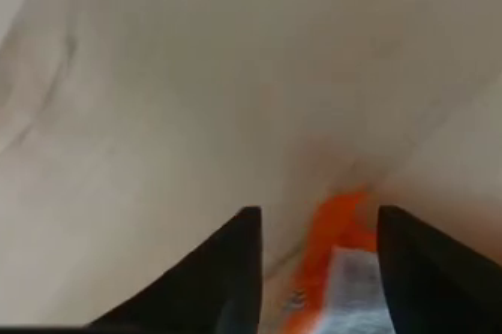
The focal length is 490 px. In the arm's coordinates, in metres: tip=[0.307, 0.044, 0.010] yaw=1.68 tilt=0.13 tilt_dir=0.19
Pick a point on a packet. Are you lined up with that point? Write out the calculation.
Packet: pixel (336, 295)
Going straight down, the gripper lands at: (321, 180)
Gap right in the image ≈ 0.003 m
Gap up in the image ≈ -0.024 m
Image right, in the arm's axes = (cos(yaw), sin(yaw)) = (cos(1.68), sin(1.68)) = (-0.109, 0.994)
Image up, in the arm's axes = (-sin(yaw), cos(yaw)) = (-0.994, -0.109)
Move = gap right × image right + gap up × image up = 0.003 × (-0.109, 0.994) + (-0.024) × (-0.994, -0.109) = (0.024, 0.006) m
New position = tip + move = (0.307, 0.044) + (0.024, 0.006) = (0.331, 0.050) m
Distance to move = √(0.024² + 0.006²) = 0.025 m
Lined up (within 0.02 m)? 0.025 ≥ 0.02, so no
